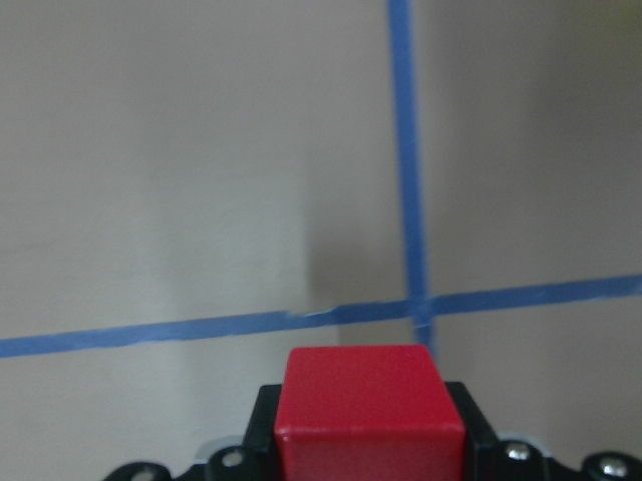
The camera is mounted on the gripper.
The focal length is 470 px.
Question: From the camera, how far is point (237, 72)?
Answer: 8.8in

Question: What's the distance to point (540, 293) from the camera position?
Answer: 9.2in

Question: Work out how far point (362, 196) is from point (468, 348).
Answer: 3.8in

Question: I'd like the distance from the camera to point (468, 348).
Answer: 9.5in

